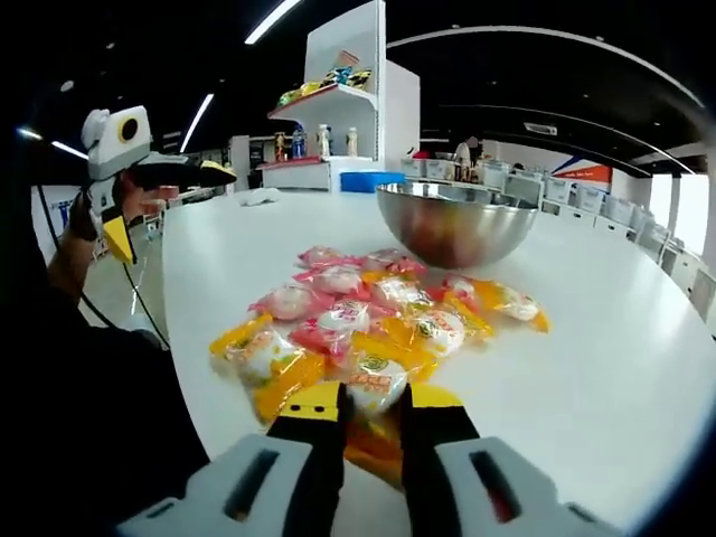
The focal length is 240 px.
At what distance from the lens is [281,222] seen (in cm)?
49.7

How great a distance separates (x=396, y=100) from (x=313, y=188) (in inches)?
100.84

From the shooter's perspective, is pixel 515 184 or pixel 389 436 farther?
pixel 515 184

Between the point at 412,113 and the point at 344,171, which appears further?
the point at 412,113

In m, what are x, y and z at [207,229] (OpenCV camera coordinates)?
(-0.392, -0.096, 0.471)

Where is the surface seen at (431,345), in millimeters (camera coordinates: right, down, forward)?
(38, 46, 135)

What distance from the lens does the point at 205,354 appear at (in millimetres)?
134

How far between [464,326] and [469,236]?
8.2 cm

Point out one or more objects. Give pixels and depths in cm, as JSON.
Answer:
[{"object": "white shelf", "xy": [336, 123], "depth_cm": 119.5}, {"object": "blue bin", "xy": [369, 180], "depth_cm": 93.0}, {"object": "bowl", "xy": [448, 241], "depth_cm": 20.3}, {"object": "orange wrapper", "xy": [375, 382], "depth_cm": 9.9}]

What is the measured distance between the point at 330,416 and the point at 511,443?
0.09m

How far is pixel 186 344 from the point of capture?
0.14 metres

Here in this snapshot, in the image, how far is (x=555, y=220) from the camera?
2.134 feet

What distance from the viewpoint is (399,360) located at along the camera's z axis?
0.13 metres

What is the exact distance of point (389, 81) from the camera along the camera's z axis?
95.82 inches

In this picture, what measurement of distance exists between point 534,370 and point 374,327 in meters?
0.12

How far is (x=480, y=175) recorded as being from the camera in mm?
2137

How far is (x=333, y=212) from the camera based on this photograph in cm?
57.7

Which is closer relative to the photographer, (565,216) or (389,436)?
(389,436)
